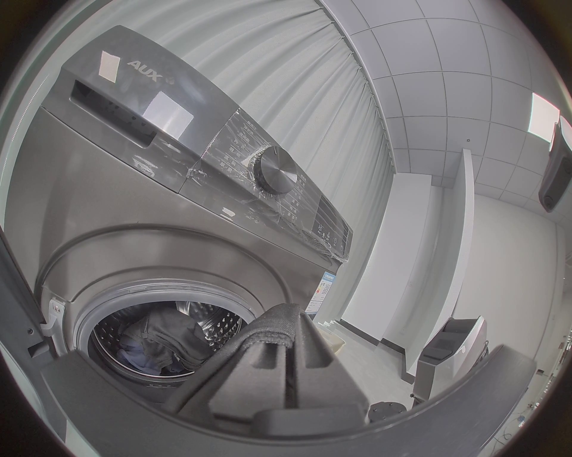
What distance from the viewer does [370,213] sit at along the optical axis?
188.1cm

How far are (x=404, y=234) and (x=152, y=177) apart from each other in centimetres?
271.8

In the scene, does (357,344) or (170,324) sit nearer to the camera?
(170,324)

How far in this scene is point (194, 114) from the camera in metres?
0.115

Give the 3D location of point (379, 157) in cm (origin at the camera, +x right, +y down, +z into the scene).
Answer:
(128.7, -95.6, 180.7)

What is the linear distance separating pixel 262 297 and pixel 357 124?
1.715 meters

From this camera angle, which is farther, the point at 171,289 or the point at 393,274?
the point at 393,274

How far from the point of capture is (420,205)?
2.000 metres

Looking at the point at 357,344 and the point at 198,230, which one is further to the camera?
the point at 357,344

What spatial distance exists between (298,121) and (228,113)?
0.923m

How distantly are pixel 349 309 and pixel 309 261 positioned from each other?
2.301m

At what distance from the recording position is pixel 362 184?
155.8 cm

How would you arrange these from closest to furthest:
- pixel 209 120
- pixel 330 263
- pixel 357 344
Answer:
pixel 209 120, pixel 330 263, pixel 357 344

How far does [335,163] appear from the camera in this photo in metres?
1.174

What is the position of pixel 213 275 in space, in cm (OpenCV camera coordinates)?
(-9.2, 6.1, 18.2)

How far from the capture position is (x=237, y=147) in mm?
153

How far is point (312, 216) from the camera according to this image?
0.258m

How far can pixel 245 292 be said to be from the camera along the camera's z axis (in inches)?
8.66

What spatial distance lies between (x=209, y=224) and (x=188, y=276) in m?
0.071

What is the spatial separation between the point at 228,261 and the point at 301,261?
0.428 feet

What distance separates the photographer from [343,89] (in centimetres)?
106.4

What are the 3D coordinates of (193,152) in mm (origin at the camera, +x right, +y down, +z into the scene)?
(-85, -70, 122)

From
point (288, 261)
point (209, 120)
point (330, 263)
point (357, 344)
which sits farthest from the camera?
point (357, 344)
